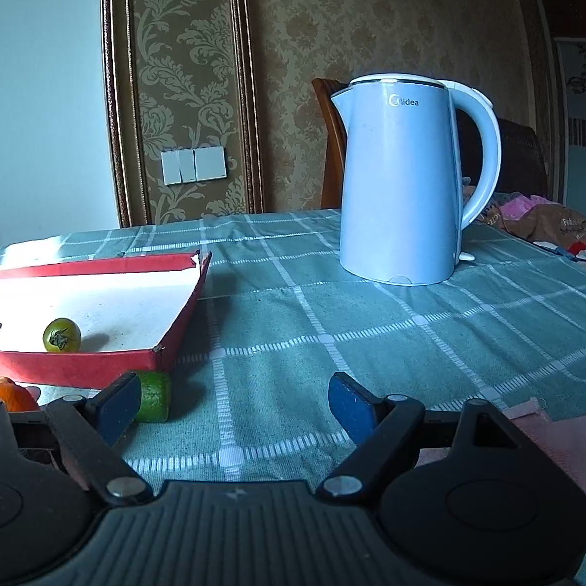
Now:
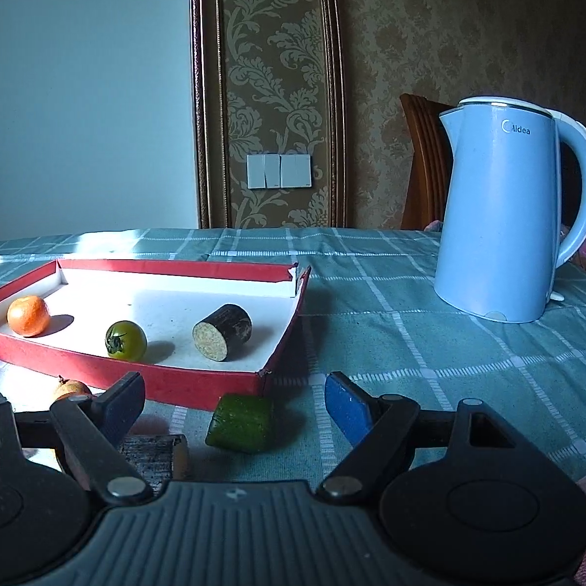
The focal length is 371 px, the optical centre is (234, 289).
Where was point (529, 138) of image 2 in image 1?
[419, 109]
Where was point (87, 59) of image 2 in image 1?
[4, 73]
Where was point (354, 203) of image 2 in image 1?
[271, 189]
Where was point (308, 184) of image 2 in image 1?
[223, 174]
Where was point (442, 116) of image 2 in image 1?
[334, 97]
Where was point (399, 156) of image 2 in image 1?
[314, 140]
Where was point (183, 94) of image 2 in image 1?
[96, 99]
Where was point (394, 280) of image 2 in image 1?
[300, 257]
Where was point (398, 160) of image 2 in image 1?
[313, 143]
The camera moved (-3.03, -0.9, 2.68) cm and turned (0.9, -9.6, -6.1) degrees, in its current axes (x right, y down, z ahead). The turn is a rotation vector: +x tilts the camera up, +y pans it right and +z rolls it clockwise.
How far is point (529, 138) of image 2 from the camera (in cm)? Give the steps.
In image 1: (419, 109)
Lens distortion: too large to triangulate
Depth ≈ 25.0 cm
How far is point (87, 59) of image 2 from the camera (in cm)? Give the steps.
In image 1: (4, 73)
Lens distortion: too large to triangulate
Depth ≈ 78.1 cm
